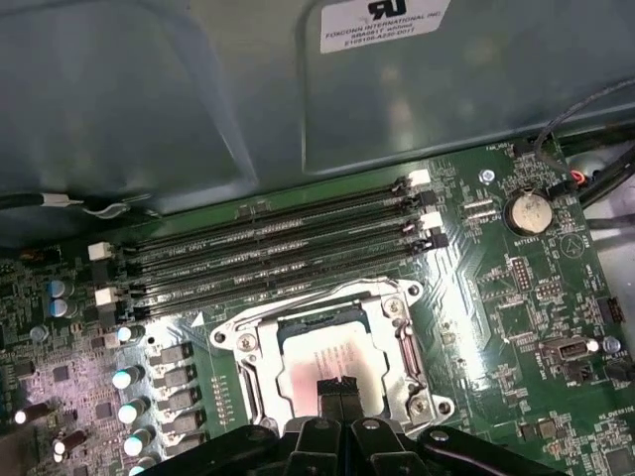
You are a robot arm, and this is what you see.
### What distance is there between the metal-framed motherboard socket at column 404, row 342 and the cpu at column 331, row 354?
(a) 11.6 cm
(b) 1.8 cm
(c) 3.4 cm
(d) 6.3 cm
(c)

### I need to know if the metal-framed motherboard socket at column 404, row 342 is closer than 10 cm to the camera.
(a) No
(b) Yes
(a)

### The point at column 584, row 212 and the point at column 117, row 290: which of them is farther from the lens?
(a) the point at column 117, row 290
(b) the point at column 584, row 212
(b)

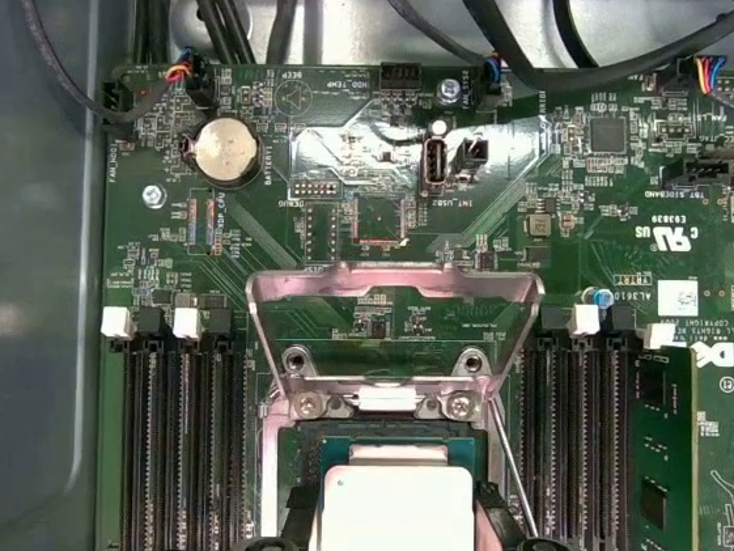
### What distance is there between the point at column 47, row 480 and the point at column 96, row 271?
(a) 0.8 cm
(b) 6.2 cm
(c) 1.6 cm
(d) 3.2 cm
(b)

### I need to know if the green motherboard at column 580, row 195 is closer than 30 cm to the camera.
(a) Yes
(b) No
(a)

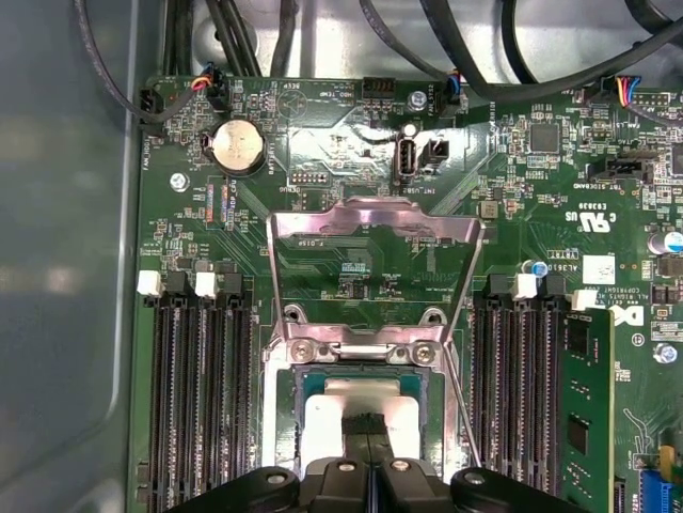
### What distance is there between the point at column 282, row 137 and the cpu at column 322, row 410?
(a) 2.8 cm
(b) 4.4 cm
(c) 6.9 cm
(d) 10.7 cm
(d)

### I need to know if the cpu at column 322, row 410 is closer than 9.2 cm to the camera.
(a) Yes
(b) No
(b)

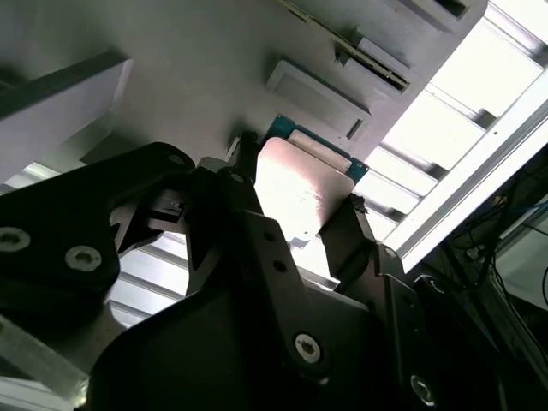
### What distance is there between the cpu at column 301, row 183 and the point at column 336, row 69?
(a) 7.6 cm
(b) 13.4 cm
(a)

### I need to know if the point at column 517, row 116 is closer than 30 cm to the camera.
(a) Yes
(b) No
(a)

